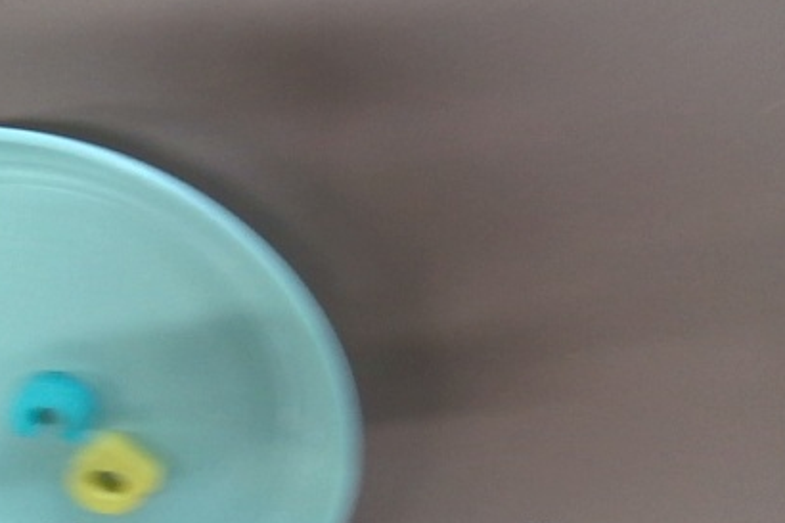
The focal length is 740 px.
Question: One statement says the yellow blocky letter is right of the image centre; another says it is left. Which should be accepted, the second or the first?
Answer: the second

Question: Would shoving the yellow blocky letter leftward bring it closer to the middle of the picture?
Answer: no

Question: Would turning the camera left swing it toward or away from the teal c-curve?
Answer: toward

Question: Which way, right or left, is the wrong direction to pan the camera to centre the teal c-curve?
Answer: right

